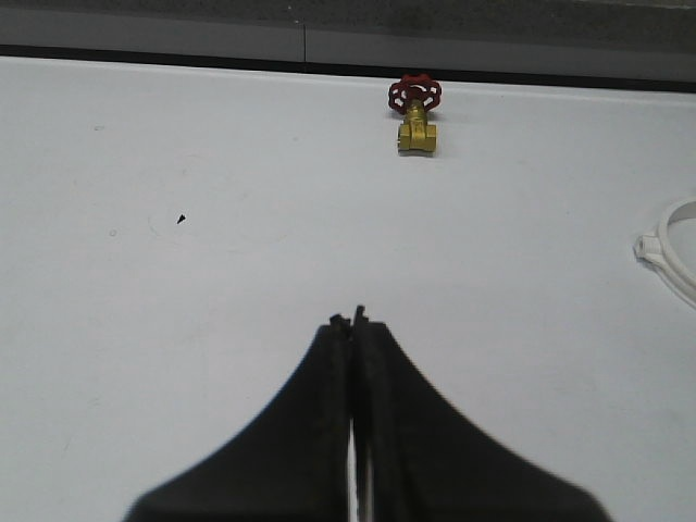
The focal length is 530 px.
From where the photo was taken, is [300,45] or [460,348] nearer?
[460,348]

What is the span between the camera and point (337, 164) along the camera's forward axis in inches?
19.10

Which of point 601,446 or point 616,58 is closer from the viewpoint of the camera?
point 601,446

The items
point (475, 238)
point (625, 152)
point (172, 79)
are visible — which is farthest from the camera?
point (172, 79)

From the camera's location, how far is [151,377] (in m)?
0.335

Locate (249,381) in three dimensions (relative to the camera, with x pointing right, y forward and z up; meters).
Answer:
(-0.063, 0.337, -0.091)

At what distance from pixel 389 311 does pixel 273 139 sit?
8.50 inches

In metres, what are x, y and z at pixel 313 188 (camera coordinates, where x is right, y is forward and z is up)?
(-0.031, 0.462, 0.042)

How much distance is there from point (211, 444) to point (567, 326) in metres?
0.249

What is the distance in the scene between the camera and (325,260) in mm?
408

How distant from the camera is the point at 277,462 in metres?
0.068

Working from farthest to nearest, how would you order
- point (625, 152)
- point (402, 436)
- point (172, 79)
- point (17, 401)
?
1. point (172, 79)
2. point (625, 152)
3. point (17, 401)
4. point (402, 436)

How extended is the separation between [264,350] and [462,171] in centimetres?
25.0

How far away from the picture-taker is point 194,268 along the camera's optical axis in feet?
1.296

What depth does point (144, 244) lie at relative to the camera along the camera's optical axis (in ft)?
1.340

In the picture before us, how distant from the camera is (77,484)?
0.951 feet

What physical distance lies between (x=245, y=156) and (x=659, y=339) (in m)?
0.361

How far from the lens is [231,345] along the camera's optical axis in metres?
0.354

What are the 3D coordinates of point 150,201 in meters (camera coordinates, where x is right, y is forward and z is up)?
(-0.163, 0.439, 0.029)

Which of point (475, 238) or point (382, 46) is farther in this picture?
point (382, 46)

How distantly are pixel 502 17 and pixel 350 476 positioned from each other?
1.550 ft

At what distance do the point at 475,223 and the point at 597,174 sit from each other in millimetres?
142

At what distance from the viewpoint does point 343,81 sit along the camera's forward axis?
579 mm
